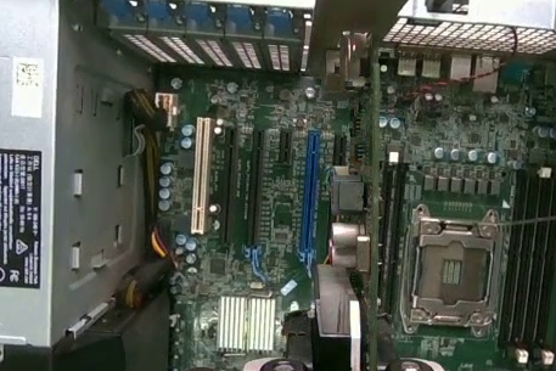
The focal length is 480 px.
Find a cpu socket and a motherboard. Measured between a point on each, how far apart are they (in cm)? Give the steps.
Cpu socket: pixel (451, 270), depth ~ 37.1 cm
Motherboard: pixel (268, 168), depth ~ 36.3 cm
Difference in the image plane ~ 16.2 cm
Depth difference = 37.1 - 36.3 = 0.8 cm
Distance = sqrt(difference in the image plane**2 + depth difference**2) = sqrt(16.2**2 + 0.8**2) = 16.2 cm
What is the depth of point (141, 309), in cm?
29.7
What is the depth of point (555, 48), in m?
0.301
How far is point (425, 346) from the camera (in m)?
0.378
